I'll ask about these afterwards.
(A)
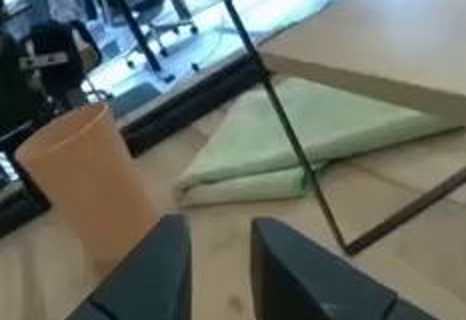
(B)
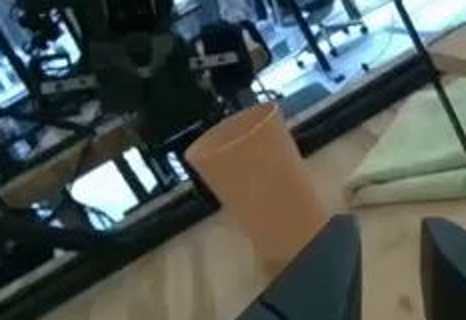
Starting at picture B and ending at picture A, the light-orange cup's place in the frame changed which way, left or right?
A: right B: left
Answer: B: left
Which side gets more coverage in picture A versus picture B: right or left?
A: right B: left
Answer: A: right
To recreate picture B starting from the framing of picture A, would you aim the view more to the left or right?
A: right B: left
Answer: B: left
